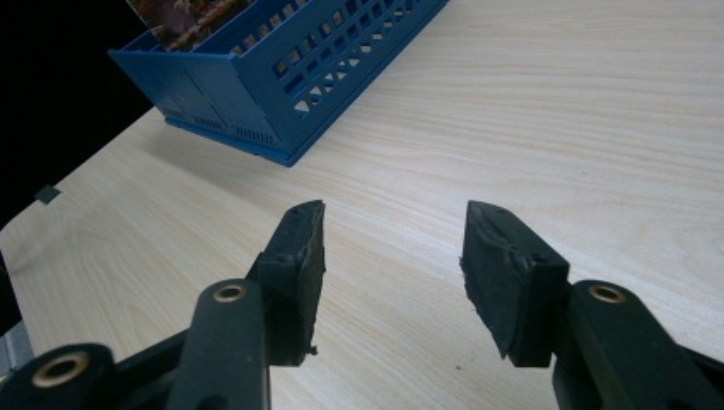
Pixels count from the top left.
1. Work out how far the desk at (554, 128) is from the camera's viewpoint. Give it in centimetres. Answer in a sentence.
From the lens, the desk at (554, 128) is about 22.9 cm away.
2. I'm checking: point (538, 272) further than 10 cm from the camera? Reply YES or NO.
NO
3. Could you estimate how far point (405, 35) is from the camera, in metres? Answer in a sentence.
From the lens, point (405, 35) is about 0.362 m away.
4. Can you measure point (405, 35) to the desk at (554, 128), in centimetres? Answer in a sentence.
The direct distance between point (405, 35) and the desk at (554, 128) works out to 19.4 cm.
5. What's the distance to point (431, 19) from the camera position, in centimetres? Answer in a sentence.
The camera is separated from point (431, 19) by 38.2 cm.
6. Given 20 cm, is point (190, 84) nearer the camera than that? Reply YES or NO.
NO
